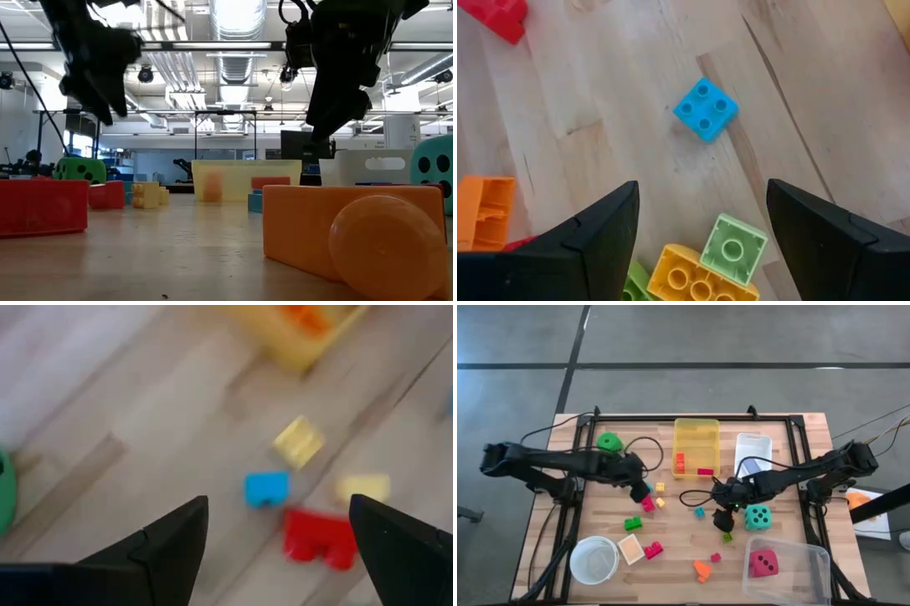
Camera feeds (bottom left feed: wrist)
Quick check: width of the small blue plastic block at (267, 486)? [mm]
Something like 34 mm.
